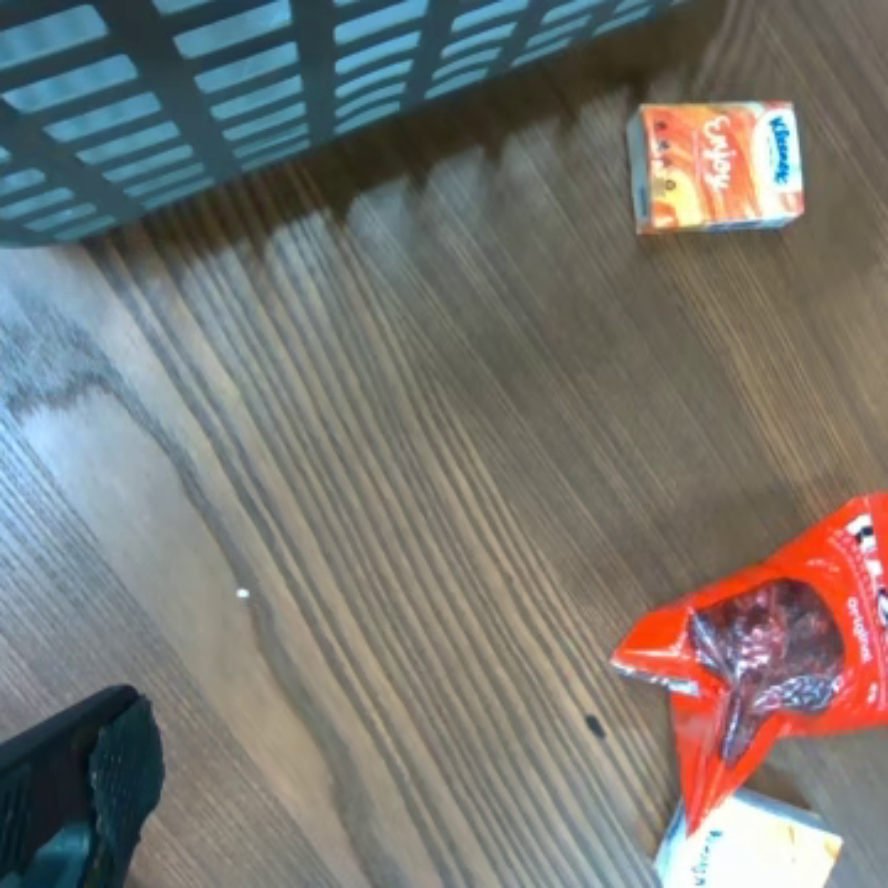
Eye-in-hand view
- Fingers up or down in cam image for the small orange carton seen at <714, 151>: up
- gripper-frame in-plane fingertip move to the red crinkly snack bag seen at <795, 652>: right 4 inches / down 6 inches
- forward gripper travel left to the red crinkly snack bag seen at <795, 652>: 8 inches
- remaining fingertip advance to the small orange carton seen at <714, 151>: 12 inches
